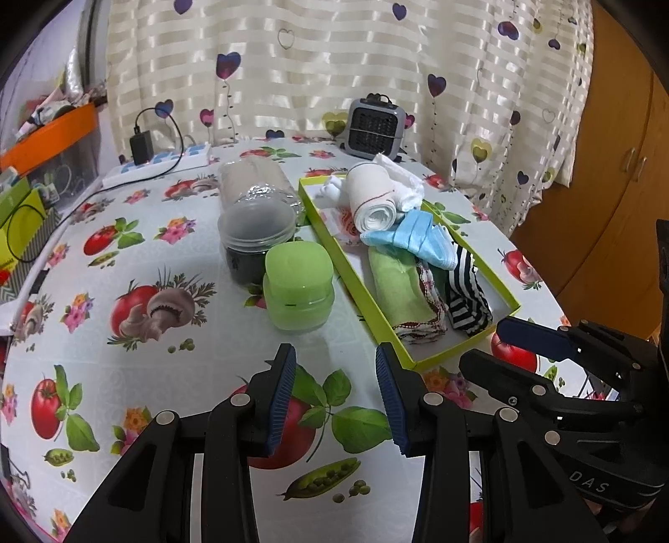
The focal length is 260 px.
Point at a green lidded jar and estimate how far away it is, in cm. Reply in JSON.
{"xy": [299, 287], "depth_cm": 16.9}
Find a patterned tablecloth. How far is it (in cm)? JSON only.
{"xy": [139, 346], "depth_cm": 17.7}
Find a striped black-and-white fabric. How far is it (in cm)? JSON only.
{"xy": [466, 301], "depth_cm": 21.6}
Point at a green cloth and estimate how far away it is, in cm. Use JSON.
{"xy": [393, 291], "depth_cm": 20.9}
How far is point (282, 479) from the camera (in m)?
0.132
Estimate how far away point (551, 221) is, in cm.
70.2
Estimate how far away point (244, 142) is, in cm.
53.2
